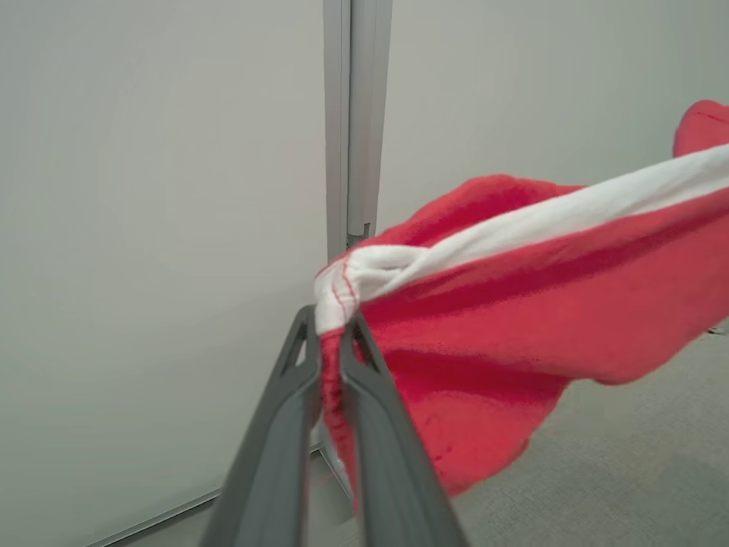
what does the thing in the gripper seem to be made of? soft fabric
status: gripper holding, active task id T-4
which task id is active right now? T-4
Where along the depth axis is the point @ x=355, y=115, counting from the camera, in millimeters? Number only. 453
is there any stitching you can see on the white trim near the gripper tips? yes, a thin red line of stitching runs across the white trim there.
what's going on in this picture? a dark gripper is pinching the edge of a red and white piece of cloth in front of pale grey panels, with a grey floor below.
